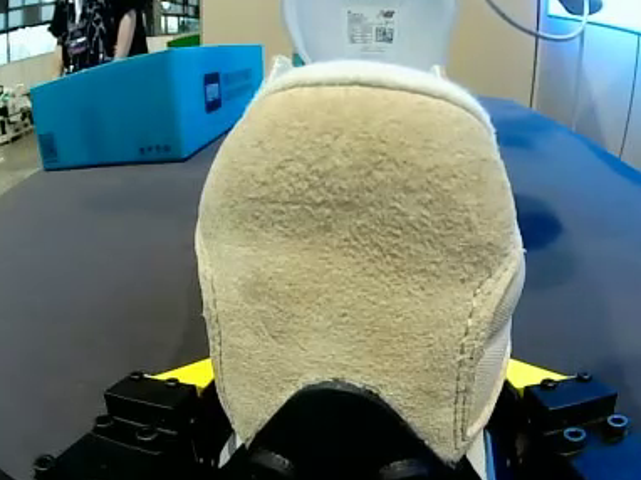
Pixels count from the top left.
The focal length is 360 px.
- distant one of point [96, 71], point [353, 219]: point [96, 71]
- point [416, 249] range from camera: 6.0 cm
- point [130, 88]-point [388, 297] closer to camera: point [388, 297]
